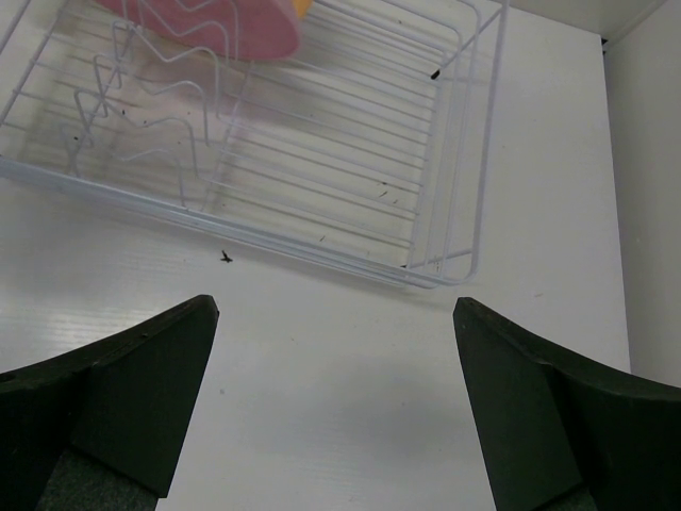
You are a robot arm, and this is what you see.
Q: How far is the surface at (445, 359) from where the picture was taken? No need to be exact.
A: 40 centimeters
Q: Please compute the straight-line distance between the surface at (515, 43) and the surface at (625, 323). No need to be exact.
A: 37 centimeters
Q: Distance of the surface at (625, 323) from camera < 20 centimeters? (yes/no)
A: no
